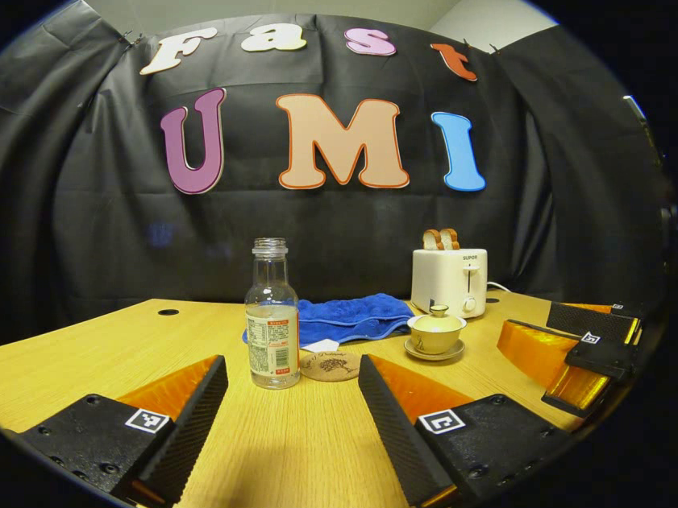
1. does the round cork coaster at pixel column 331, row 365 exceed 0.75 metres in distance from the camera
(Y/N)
N
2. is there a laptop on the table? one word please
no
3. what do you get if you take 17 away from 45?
45 minus 17 is 28.
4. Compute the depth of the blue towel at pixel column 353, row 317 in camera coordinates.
Roughly 0.493 metres
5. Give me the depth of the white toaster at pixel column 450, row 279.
Roughly 0.477 metres
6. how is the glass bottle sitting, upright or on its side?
standing upright
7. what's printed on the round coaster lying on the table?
it has a dark tree design with some lettering on it.
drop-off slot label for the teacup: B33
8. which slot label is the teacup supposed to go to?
the teacup should go to slot B33.
